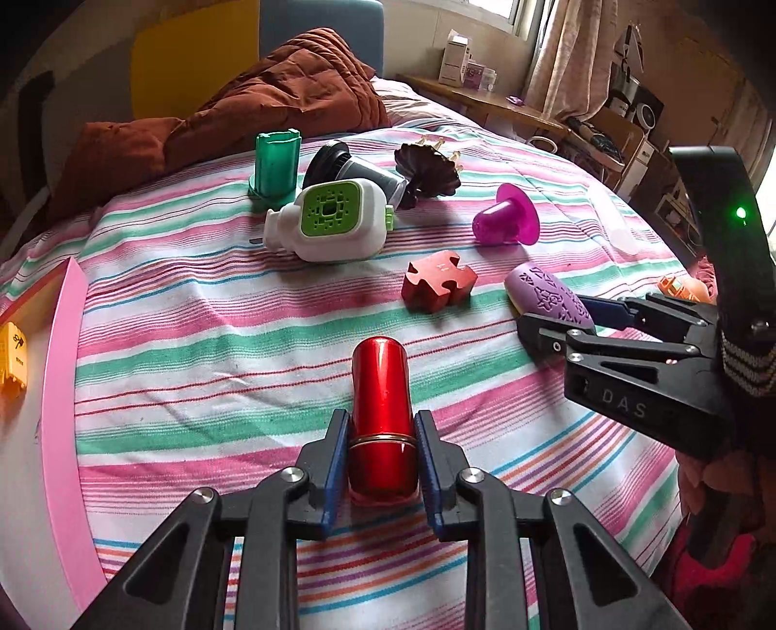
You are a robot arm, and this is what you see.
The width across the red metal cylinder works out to 2 centimeters.
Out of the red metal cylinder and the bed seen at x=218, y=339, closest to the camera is the red metal cylinder.
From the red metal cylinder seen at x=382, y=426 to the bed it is 10 centimeters.
